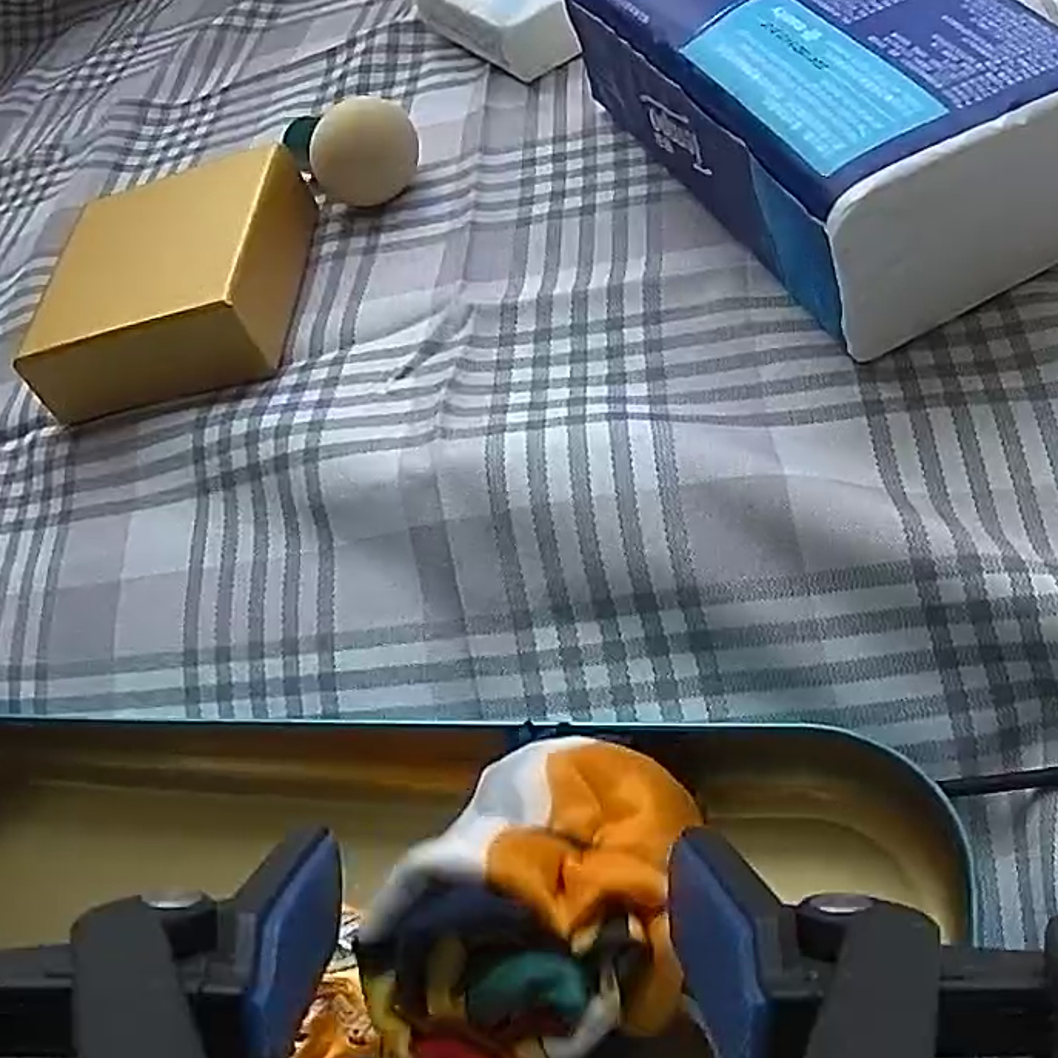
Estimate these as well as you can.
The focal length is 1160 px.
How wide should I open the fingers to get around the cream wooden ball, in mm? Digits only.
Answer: 37
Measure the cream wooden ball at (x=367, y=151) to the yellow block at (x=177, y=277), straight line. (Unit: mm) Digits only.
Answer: 79
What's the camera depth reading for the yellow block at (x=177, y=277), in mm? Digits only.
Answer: 345
